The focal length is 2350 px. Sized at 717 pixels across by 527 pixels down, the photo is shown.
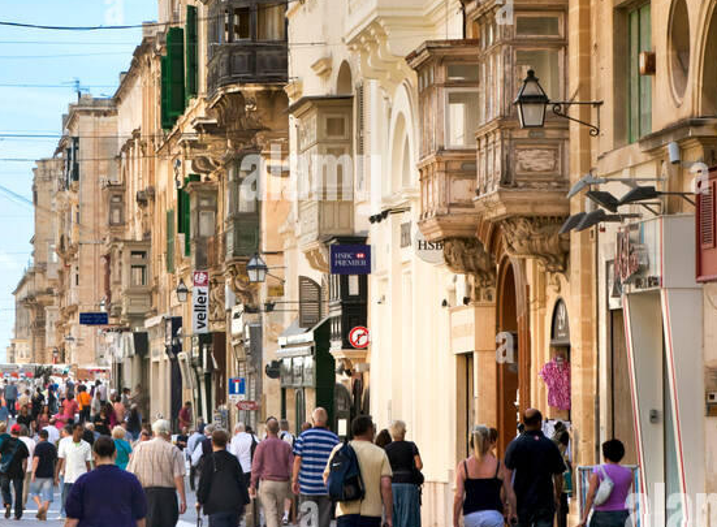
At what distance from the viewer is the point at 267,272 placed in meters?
51.7

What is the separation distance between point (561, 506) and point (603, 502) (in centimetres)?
490

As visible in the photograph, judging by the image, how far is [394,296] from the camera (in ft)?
132

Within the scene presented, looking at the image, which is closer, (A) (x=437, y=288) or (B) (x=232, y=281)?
(A) (x=437, y=288)

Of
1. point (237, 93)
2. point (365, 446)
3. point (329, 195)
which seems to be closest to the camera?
point (365, 446)

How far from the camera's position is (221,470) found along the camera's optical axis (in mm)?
24654

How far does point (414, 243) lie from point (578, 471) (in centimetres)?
1081

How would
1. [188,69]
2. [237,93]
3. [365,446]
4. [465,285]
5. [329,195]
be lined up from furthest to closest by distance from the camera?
[188,69], [237,93], [329,195], [465,285], [365,446]

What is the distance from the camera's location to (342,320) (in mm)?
44016

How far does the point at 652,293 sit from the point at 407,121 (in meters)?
14.1

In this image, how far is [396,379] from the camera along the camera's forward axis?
39.9 metres

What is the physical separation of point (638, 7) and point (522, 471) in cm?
766

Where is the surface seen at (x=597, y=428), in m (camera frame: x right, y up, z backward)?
(2.81, -1.94, -27.58)

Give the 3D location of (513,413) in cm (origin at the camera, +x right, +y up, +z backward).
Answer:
(219, -211, -3323)

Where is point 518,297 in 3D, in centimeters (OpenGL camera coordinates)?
(217, -46, -3188)

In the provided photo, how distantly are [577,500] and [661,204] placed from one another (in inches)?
187

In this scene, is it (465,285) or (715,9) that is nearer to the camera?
(715,9)

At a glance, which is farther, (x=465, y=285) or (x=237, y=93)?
(x=237, y=93)

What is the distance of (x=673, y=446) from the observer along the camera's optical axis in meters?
24.7

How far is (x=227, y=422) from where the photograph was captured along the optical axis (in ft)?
143

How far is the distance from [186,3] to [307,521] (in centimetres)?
5025

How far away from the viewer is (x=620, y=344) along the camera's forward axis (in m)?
26.7

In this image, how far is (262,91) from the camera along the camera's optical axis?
55616mm
